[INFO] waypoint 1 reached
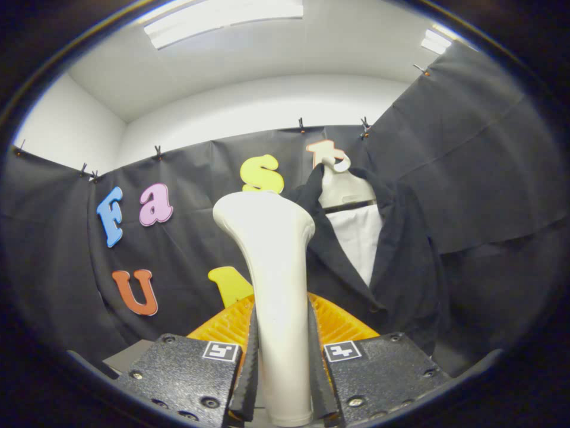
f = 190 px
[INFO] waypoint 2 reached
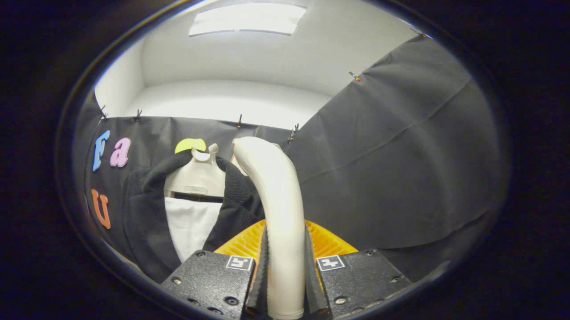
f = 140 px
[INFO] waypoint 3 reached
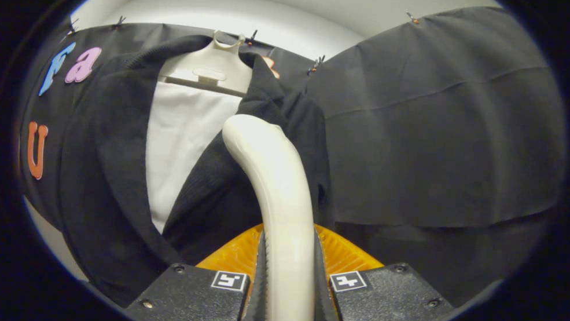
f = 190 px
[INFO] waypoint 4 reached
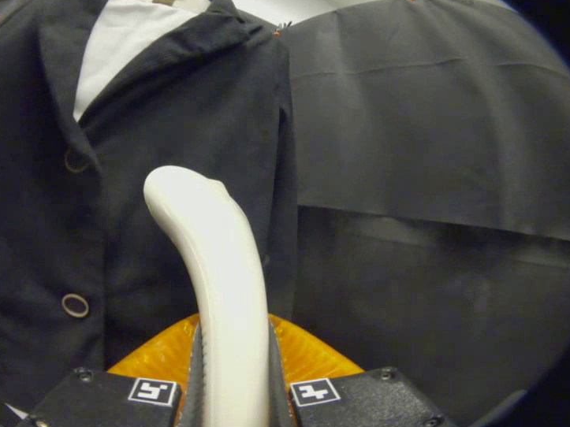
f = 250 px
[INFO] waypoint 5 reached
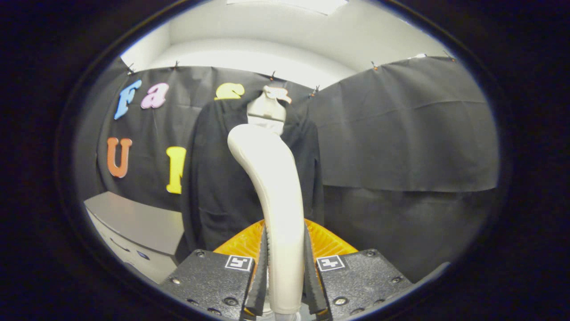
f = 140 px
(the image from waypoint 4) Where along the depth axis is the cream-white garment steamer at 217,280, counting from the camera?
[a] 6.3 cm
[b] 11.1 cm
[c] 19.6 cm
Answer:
b
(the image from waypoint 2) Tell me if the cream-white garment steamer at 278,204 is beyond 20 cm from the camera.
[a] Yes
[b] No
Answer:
b
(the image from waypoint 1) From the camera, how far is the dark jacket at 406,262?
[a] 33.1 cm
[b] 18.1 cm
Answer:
a
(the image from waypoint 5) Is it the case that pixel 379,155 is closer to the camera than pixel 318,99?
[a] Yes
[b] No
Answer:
a
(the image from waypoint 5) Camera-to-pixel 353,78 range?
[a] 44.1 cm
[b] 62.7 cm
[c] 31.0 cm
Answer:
a
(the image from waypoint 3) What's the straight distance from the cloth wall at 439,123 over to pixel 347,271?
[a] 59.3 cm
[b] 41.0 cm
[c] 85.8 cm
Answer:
b
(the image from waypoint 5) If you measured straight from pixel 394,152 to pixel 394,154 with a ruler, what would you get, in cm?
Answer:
0.7 cm.
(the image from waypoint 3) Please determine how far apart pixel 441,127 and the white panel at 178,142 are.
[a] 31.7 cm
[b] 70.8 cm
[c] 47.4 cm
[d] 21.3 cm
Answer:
c
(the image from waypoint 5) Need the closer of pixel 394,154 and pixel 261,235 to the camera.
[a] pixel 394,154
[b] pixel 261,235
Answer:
b
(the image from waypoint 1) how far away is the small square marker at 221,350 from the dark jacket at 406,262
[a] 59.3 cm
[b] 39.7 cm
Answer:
b
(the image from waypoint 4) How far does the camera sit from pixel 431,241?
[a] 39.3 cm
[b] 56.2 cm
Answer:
a
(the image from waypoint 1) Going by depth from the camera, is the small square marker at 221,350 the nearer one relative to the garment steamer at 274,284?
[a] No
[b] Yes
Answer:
b
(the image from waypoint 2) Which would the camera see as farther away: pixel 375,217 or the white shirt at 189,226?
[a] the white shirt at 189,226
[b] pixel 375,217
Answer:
b
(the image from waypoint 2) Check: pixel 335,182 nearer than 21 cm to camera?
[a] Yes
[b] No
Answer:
b
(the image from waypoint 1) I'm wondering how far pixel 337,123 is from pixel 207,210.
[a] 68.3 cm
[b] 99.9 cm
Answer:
b
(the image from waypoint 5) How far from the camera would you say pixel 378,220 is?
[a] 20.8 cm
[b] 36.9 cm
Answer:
b
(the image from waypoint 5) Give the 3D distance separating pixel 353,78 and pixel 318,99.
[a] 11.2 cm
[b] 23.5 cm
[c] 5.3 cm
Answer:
b
